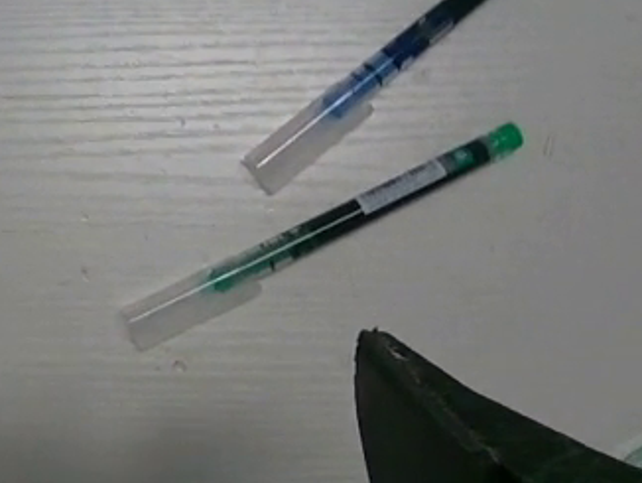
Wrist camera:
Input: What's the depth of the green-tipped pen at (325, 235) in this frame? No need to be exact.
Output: 25 centimeters
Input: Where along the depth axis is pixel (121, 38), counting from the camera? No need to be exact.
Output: 24 centimeters
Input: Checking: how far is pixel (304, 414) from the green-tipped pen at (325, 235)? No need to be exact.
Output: 6 centimeters
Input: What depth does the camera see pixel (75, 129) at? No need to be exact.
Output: 24 centimeters
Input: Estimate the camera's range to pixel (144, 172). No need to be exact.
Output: 24 centimeters
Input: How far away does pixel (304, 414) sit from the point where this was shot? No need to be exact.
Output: 25 centimeters
